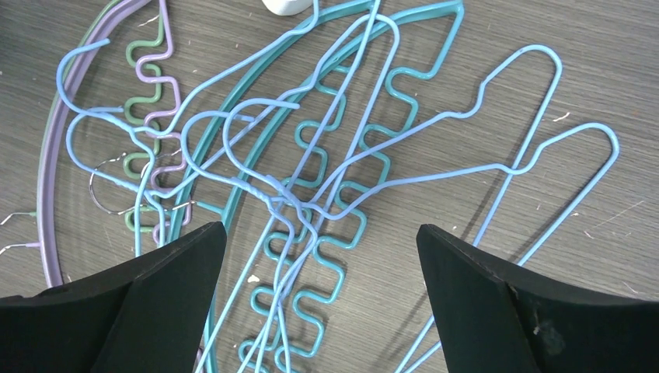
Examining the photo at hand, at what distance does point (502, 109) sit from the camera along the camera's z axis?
25.0cm

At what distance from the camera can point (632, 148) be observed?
0.238 m

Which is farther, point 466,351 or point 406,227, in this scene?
point 406,227

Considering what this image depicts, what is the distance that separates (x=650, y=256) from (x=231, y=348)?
0.334m

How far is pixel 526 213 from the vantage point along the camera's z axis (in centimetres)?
25.1

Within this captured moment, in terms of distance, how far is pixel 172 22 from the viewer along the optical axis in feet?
0.932

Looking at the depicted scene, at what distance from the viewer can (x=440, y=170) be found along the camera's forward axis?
259 millimetres

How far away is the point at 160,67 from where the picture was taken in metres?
0.287

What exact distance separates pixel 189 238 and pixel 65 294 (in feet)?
0.162

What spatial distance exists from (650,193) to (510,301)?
251mm

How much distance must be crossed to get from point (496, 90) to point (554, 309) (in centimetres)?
22.8

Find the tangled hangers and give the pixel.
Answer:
(284, 200)

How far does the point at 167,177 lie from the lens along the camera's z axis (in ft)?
0.964

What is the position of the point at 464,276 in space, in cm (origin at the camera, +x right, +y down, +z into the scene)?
(4.2, 2.6, 10.1)

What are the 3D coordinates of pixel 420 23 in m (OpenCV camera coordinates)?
(0.072, -0.127, 0.255)

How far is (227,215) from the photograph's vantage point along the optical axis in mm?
267

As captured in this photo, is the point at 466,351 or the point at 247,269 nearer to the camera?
the point at 466,351
